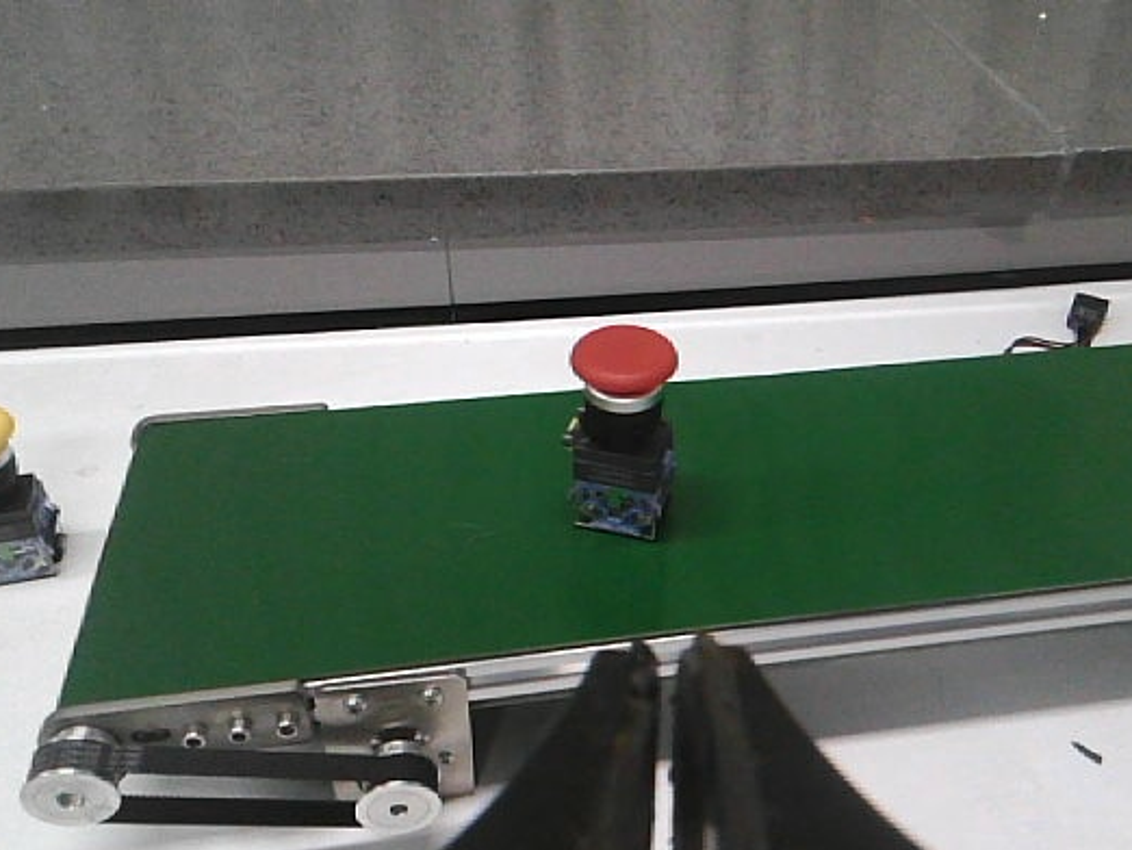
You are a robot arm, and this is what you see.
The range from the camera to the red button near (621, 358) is 38 centimeters.
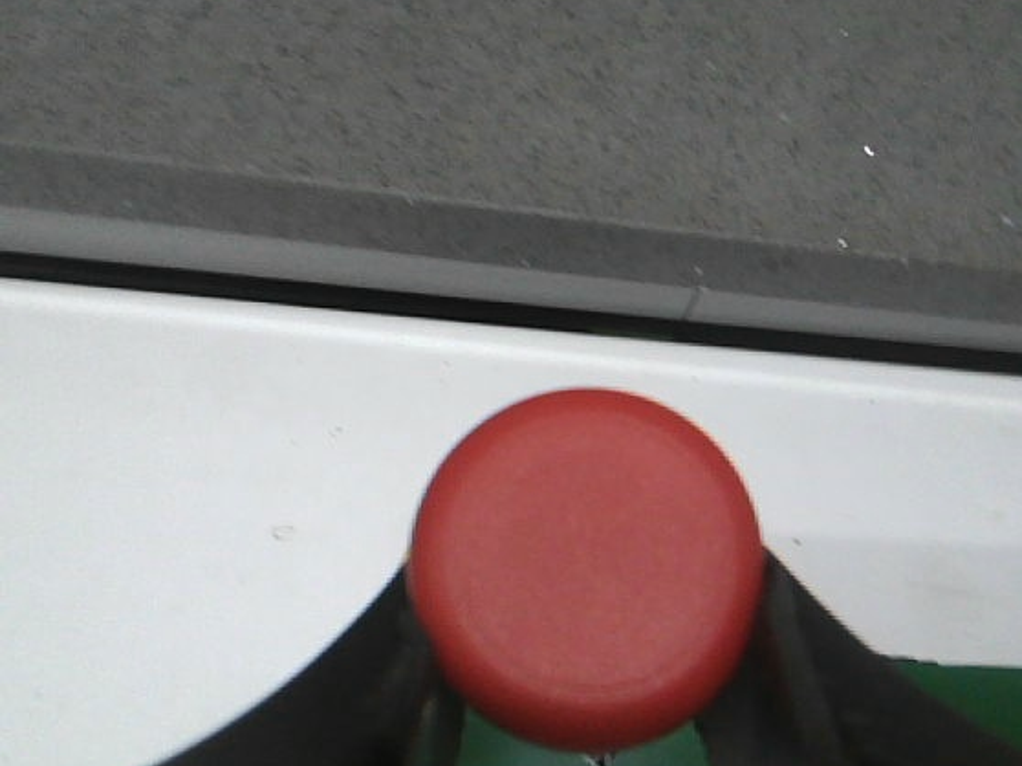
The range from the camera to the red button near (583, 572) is 9 centimeters.
